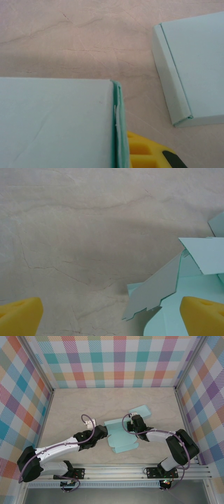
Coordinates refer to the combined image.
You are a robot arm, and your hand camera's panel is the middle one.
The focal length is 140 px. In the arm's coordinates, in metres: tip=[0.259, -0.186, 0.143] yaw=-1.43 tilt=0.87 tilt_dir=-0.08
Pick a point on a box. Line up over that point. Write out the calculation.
Box: pixel (203, 259)
Spot straight below the gripper: (89, 307)
Gap right in the picture ≈ 0.071 m
Gap up in the picture ≈ 0.032 m
Picture right, in the arm's axes = (cos(yaw), sin(yaw)) = (cos(-1.43), sin(-1.43)) = (0.140, -0.990)
Picture up, in the arm's axes = (-sin(yaw), cos(yaw)) = (0.990, 0.140)
Move = gap right · picture right + gap up · picture up = 0.071 · (0.140, -0.990) + 0.032 · (0.990, 0.140) = (0.042, -0.066) m
Target = tip + move = (0.259, -0.186) + (0.042, -0.066) = (0.301, -0.252) m
Distance to move = √(0.042² + (-0.066)²) = 0.078 m
Lined up before moving (within 0.02 m)? 0.078 ≥ 0.02, so no
